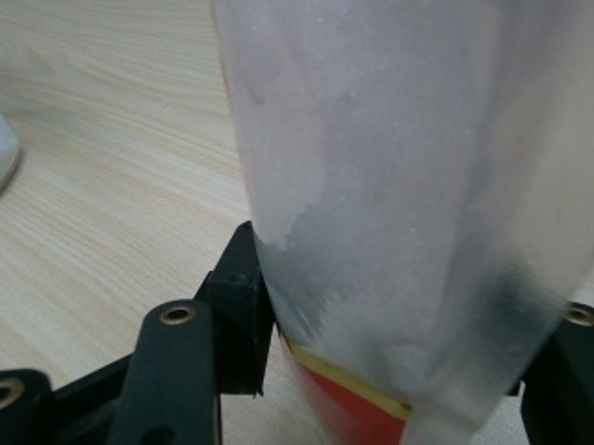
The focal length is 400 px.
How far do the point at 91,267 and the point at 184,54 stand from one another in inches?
8.00

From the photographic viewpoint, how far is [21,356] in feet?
0.466

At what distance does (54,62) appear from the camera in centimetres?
32.1

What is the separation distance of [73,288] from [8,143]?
4.26 inches

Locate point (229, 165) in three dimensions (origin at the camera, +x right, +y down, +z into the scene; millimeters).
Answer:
(-34, -28, 205)

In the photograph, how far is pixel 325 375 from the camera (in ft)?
0.248

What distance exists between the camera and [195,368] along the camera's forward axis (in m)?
0.059

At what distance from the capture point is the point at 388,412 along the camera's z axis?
71mm

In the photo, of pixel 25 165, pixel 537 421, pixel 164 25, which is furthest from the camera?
pixel 164 25

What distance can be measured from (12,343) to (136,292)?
0.043 metres

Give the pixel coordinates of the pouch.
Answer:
(411, 167)

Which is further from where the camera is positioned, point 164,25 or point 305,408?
point 164,25

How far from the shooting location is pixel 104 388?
0.067m

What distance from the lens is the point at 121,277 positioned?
0.162m

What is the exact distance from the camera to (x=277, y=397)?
0.399 ft

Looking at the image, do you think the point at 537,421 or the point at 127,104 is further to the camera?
the point at 127,104

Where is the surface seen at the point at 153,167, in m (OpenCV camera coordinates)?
(-0.073, -0.028, 0.211)

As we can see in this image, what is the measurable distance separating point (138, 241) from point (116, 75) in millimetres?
176
